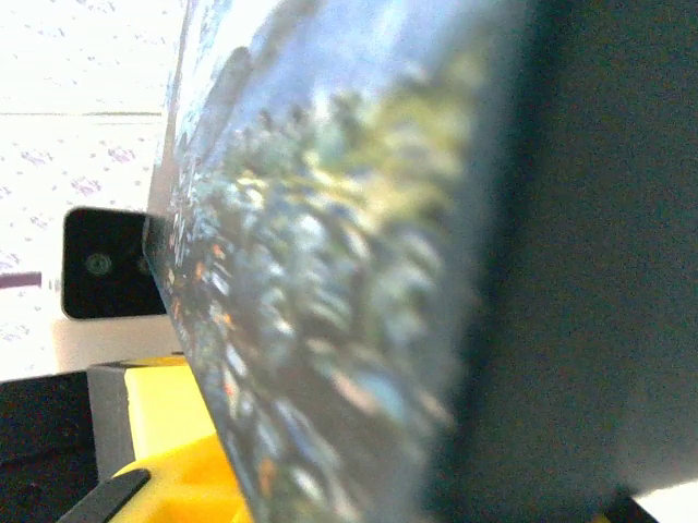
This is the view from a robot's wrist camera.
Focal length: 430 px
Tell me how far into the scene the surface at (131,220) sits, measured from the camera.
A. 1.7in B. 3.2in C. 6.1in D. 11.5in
C
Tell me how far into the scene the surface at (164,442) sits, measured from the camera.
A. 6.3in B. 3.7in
B
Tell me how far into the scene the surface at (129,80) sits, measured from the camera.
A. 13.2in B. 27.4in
B
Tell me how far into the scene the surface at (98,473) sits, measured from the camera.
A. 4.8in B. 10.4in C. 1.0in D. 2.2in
A
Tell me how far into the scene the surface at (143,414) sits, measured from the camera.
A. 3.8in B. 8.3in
A
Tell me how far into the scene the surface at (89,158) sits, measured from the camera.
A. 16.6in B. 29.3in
B
